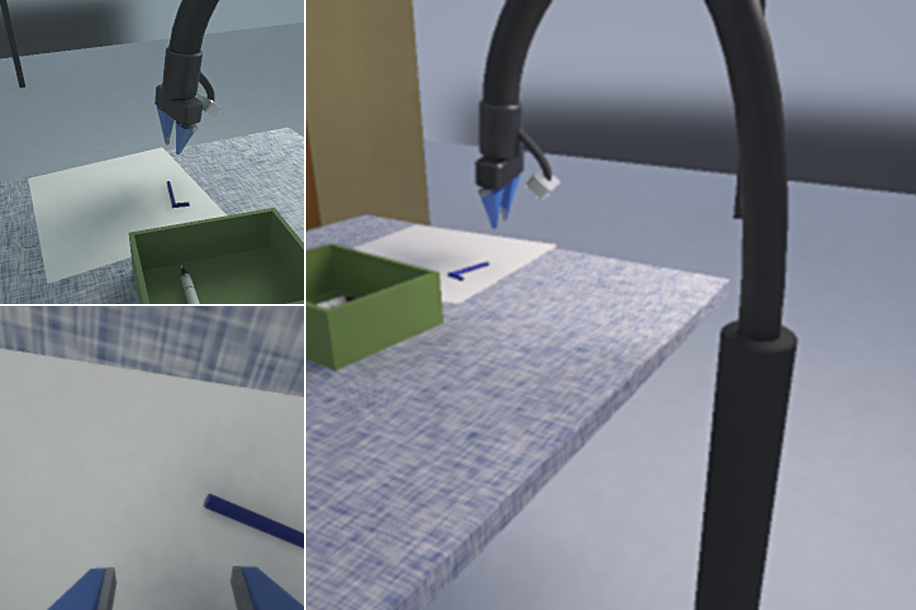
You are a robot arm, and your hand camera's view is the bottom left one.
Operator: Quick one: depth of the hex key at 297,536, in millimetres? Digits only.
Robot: 141
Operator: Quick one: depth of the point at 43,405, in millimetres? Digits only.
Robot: 138
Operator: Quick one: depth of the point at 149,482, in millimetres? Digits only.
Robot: 147
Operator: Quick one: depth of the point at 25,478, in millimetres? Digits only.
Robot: 155
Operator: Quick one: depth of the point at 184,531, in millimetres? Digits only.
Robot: 157
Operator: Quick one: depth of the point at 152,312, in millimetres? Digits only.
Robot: 118
